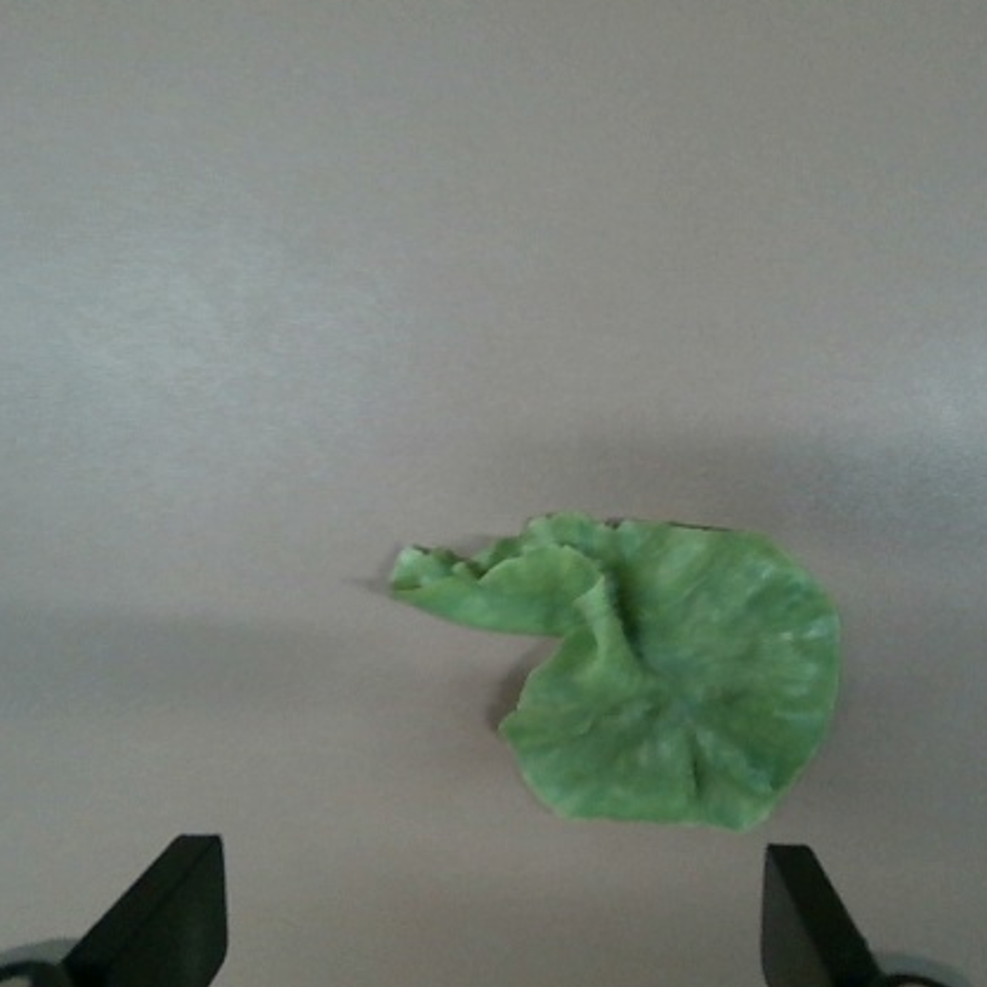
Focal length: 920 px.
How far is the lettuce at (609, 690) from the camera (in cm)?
30.9
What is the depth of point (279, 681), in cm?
30.0
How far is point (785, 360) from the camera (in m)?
0.293
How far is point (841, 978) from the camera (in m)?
0.114
